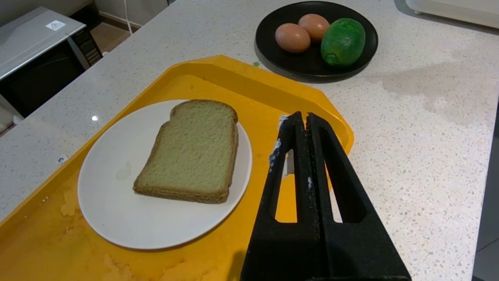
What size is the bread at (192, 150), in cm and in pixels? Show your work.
Real size ~ 10.5 cm
Endpoints: (153, 143), (235, 158)
Size in pixels = sqrt((235 - 153)**2 + (158 - 143)**2) = 83 px
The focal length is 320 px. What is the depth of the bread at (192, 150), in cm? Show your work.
Depth = focal length * real size / size in pixels = 320 * 10.5 / 83 = 40.5 cm
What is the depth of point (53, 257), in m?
0.336
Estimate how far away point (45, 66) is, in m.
1.470
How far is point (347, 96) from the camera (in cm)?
47.6
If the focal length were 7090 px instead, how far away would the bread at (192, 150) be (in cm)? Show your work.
Depth = focal length * real size / size in pixels = 7090 * 10.5 / 83 = 896.9 cm
